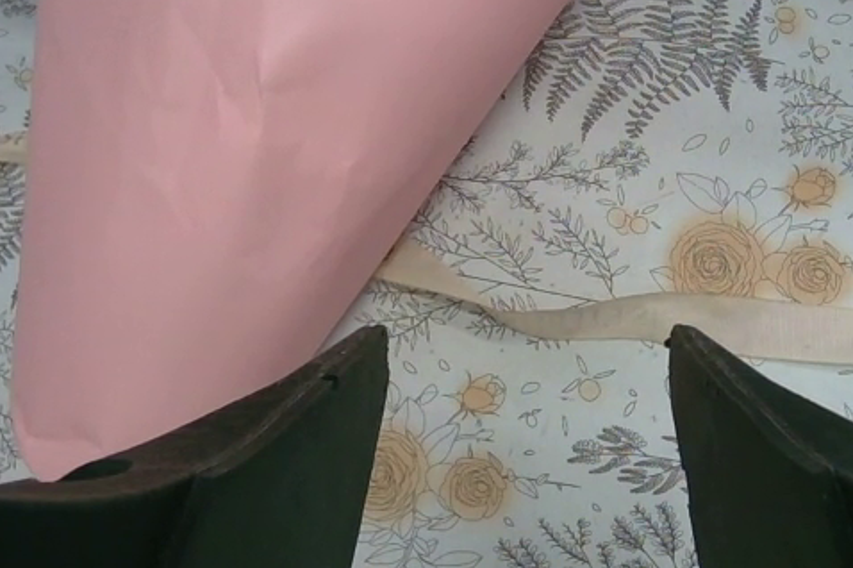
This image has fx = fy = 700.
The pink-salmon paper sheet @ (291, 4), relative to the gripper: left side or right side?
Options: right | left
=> left
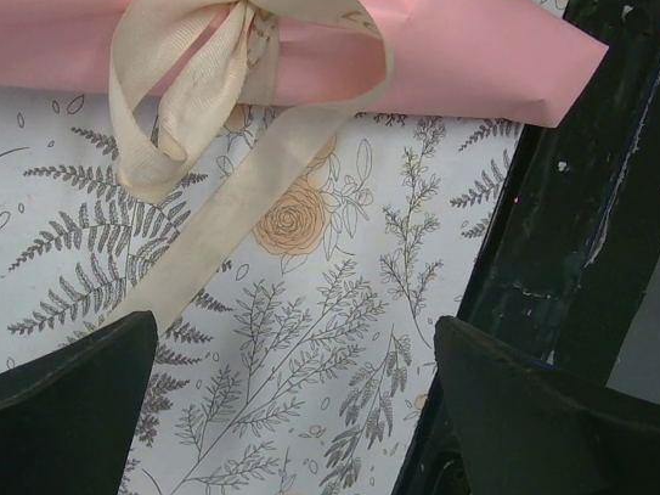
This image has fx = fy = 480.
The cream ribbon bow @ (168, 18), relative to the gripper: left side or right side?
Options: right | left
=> left
